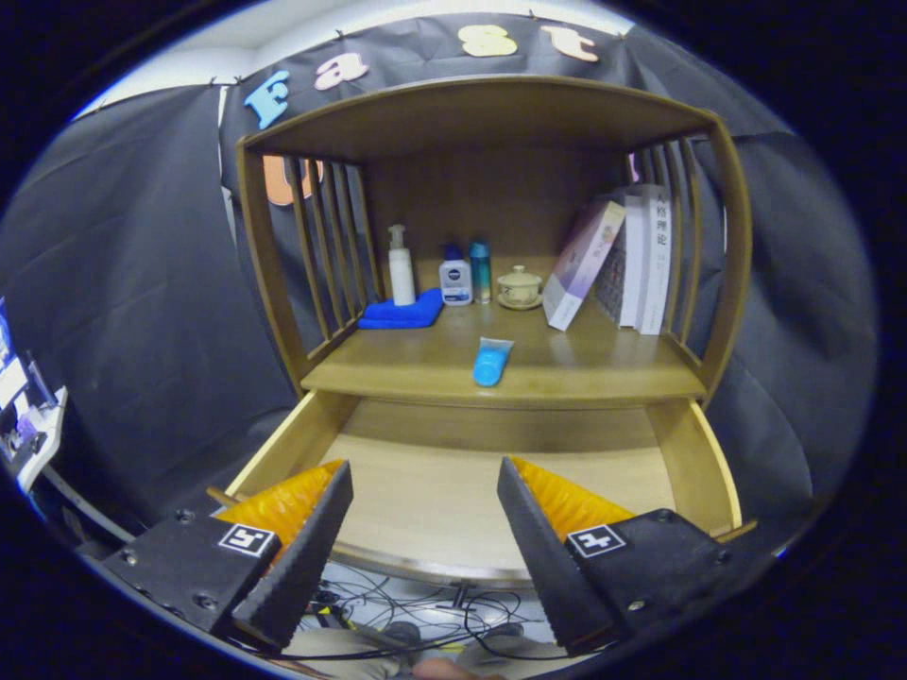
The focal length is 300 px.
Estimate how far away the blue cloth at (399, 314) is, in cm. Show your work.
Real size ≈ 16.4 cm
Edges: (357, 325), (442, 304)
Apparent size = sqrt((442 - 357)^2 + (325 - 304)^2) = 88 px
Depth = focal length * real size / apparent size = 300 * 16.4 / 88 = 55.9 cm
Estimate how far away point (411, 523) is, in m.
0.288
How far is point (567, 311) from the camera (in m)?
0.426
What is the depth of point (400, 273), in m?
0.586
